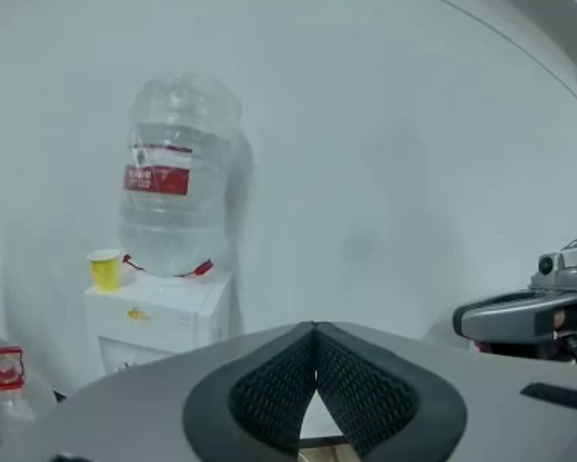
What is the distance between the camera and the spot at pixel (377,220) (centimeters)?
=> That's 74.7 centimeters.
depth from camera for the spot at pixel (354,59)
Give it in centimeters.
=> Close to 67.3 centimeters.
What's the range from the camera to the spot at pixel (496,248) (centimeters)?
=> Estimated at 81.4 centimeters.
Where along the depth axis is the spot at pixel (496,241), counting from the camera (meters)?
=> Estimated at 0.809 meters.
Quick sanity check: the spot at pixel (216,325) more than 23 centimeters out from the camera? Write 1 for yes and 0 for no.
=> 1
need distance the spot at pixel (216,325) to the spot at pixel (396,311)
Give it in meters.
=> About 0.638 meters.
